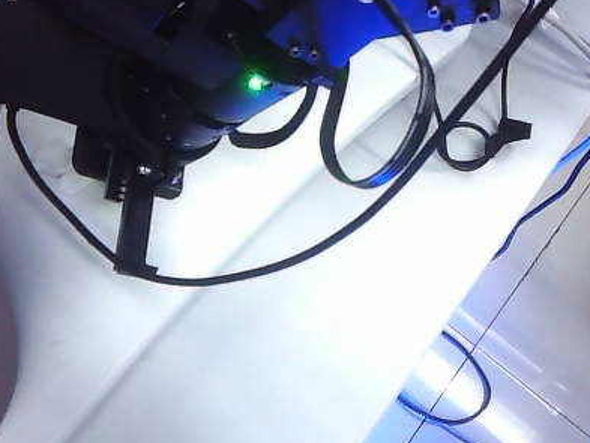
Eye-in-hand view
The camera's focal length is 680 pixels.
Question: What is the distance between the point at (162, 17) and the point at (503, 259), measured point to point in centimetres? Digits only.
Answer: 137.8

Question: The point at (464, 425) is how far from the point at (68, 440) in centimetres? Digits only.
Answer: 106.9

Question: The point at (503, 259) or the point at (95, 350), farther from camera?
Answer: point at (503, 259)

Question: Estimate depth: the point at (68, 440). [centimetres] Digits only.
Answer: 39.8

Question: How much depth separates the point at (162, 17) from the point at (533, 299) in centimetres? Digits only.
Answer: 123.9

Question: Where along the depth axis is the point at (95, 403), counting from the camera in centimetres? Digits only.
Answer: 38.1

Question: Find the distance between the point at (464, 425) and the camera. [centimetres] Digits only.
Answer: 132.6

